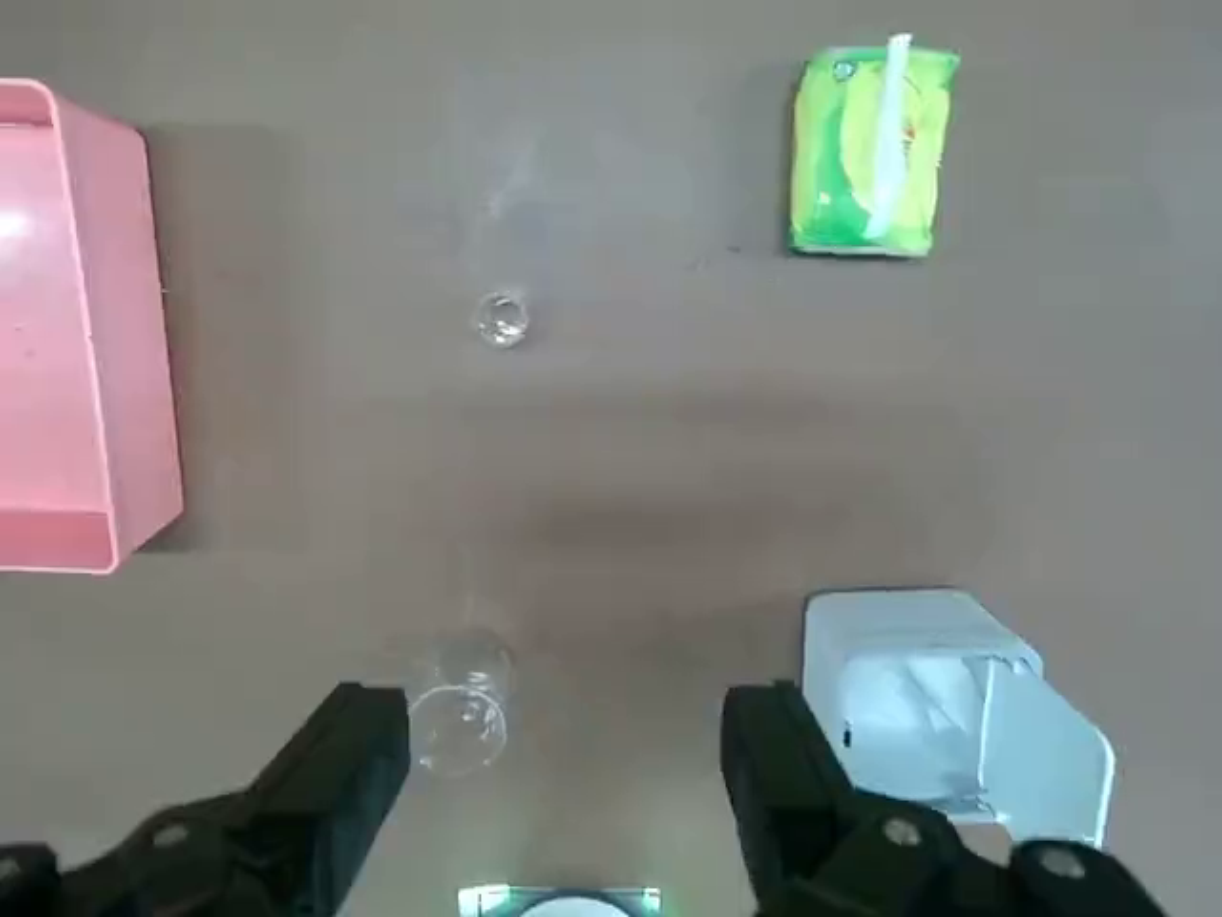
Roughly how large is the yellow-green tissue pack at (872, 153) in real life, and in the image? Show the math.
Actual size ≈ 12.8 cm
Edges: (867, 253), (878, 49)
Size in pixels = √((878 − 867)² + (253 − 49)²) = 204 px
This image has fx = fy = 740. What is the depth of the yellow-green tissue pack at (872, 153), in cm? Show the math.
Distance from the camera = focal length × actual size / size in pixels = 740 × 12.8 / 204 = 46.4 cm
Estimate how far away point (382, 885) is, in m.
0.716
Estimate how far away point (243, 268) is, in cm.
56.7
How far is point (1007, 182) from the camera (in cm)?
55.1
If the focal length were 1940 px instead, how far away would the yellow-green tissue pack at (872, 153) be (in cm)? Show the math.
Distance from the camera = focal length × actual size / size in pixels = 1940 × 12.8 / 204 = 121.7 cm
